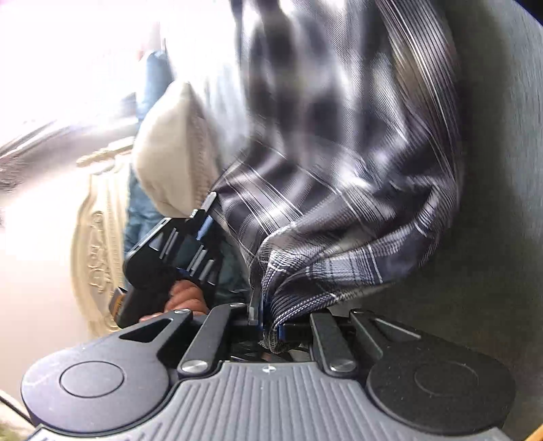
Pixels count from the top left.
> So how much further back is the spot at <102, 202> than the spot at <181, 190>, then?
25.3 inches
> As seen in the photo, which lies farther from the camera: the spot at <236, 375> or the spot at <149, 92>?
the spot at <149, 92>
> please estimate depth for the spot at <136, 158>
26.5 inches
